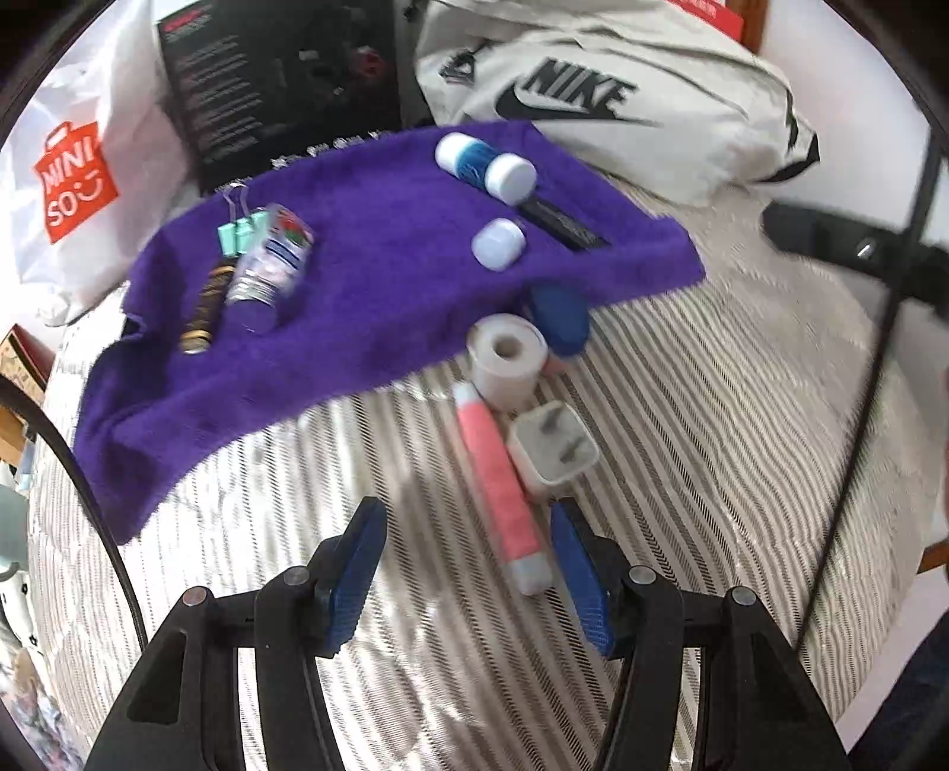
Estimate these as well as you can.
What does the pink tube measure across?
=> About 1.3 centimeters.
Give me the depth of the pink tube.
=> Roughly 12.2 centimeters from the viewpoint.
